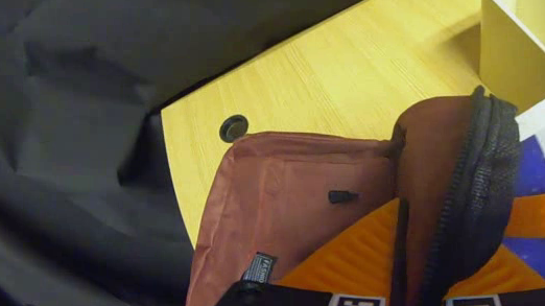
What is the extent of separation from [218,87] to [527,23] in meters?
0.56

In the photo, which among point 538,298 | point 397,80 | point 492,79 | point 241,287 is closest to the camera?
point 538,298

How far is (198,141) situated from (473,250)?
563 mm

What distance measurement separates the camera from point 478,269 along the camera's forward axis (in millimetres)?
89

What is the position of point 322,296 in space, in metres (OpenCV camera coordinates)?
(0.009, 0.044, 0.083)

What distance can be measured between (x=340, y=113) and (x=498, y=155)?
40.6cm

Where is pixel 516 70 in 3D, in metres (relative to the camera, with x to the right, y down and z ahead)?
(0.280, -0.101, 0.300)

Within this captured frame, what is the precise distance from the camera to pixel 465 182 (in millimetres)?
103

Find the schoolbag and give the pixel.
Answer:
[292, 198]

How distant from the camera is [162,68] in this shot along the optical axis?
57.1cm

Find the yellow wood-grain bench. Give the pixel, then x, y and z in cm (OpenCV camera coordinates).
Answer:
(365, 57), at (15.3, -18.0, 51.9)

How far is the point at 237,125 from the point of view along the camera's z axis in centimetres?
58.7

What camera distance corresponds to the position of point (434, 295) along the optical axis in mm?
87

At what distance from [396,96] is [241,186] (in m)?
0.27

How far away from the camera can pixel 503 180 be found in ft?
0.32

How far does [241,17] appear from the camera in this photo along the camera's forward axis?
513 mm

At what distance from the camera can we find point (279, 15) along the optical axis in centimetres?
53.3

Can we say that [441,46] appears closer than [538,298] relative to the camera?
No

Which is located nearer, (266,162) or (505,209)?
(505,209)
